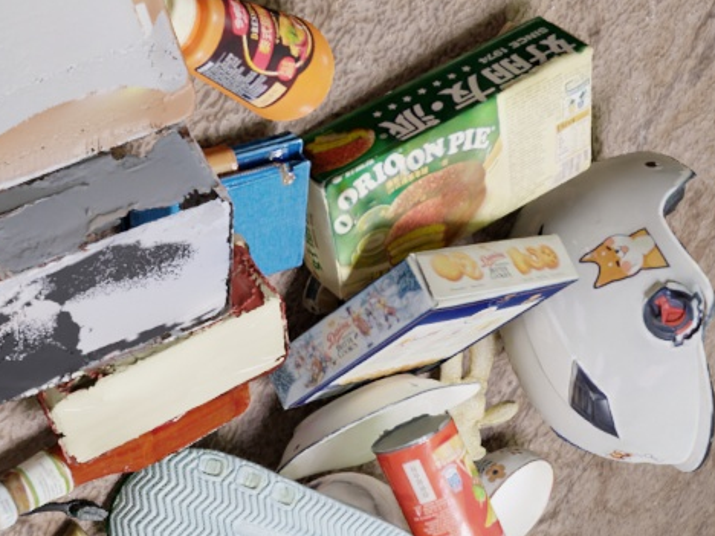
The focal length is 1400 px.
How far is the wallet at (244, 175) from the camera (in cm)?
94.3
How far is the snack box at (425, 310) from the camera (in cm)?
107.5
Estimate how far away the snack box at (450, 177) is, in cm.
103.5
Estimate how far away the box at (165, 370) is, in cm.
91.4
